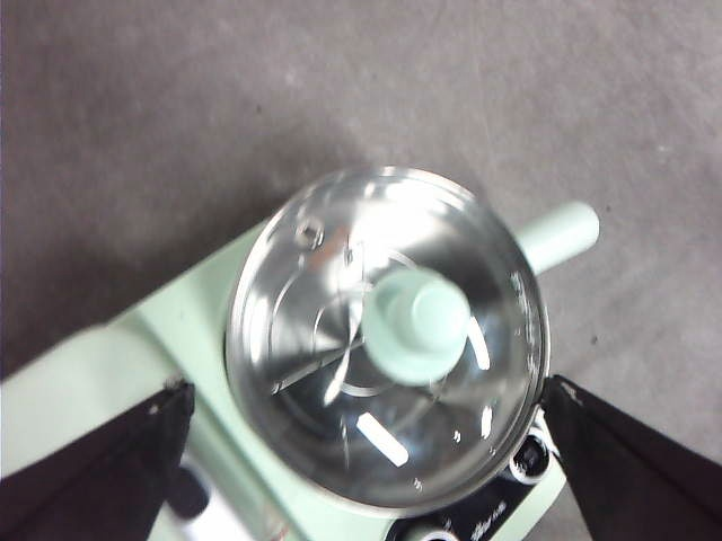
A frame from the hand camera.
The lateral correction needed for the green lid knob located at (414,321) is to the right.
